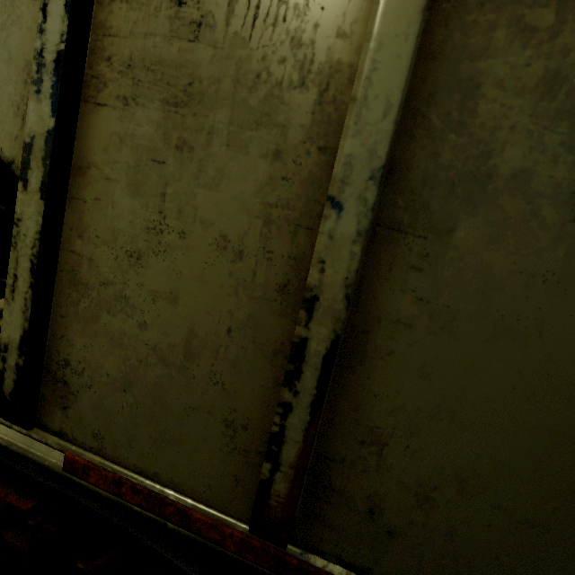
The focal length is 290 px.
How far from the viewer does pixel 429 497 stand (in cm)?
88

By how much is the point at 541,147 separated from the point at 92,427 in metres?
1.79

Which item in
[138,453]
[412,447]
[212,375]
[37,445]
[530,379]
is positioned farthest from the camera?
[37,445]

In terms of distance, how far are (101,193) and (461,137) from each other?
4.03ft

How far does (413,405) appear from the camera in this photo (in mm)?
874

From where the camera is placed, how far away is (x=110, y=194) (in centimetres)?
108

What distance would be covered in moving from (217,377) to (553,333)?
1019mm

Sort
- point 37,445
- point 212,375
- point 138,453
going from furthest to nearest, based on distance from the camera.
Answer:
1. point 37,445
2. point 138,453
3. point 212,375

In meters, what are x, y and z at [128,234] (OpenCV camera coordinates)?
(-0.60, -0.20, 1.08)

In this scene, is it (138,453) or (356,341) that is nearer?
(356,341)

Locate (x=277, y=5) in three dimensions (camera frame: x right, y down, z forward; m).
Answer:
(-0.03, -0.88, 0.90)

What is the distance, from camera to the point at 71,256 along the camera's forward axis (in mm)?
1144

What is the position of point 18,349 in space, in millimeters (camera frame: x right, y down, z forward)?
(-1057, 242, 1130)

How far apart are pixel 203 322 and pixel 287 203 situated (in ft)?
1.66

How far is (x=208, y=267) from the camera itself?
1007 millimetres

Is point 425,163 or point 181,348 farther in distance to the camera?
point 181,348

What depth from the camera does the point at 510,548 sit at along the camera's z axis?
32.9 inches

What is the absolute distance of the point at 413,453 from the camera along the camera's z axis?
0.88 metres

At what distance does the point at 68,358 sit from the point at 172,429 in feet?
1.74

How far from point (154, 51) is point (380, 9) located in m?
0.76

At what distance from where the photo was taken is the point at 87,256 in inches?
44.3

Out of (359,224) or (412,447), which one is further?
(412,447)

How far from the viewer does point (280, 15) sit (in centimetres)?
90
